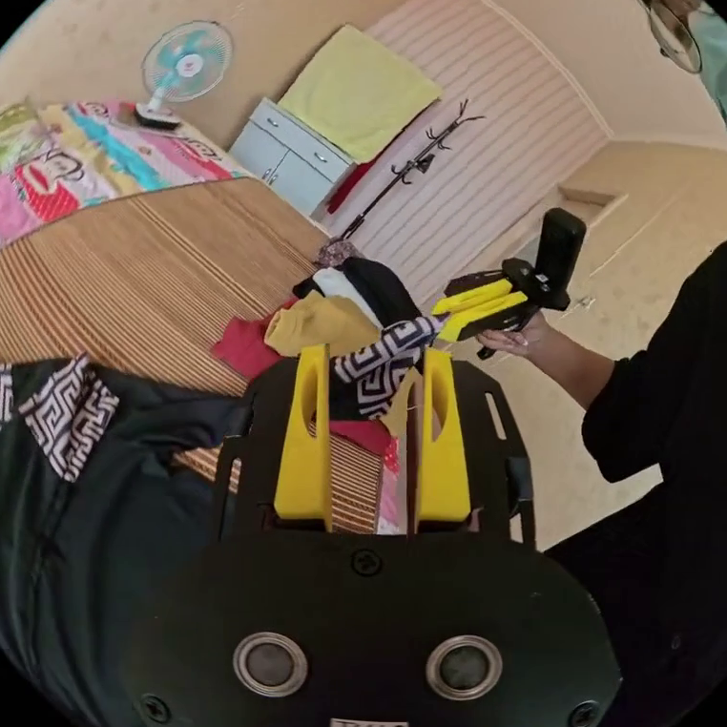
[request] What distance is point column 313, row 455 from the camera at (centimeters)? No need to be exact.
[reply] 8 centimeters
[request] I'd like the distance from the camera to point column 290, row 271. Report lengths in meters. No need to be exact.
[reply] 0.71 meters
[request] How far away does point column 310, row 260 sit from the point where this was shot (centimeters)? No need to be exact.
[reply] 82 centimeters
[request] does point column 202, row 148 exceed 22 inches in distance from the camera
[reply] yes
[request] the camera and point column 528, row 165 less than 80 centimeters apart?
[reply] no
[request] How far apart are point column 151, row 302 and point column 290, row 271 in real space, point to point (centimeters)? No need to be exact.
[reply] 41 centimeters
